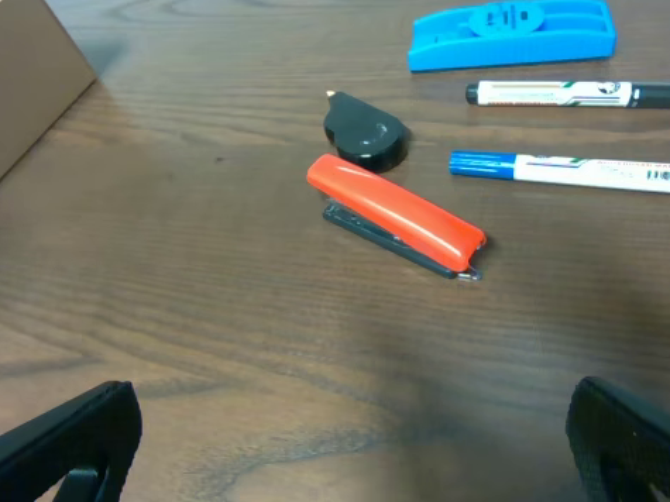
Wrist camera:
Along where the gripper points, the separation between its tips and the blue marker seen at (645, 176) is 16 centimeters.
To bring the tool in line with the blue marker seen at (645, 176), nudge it right.
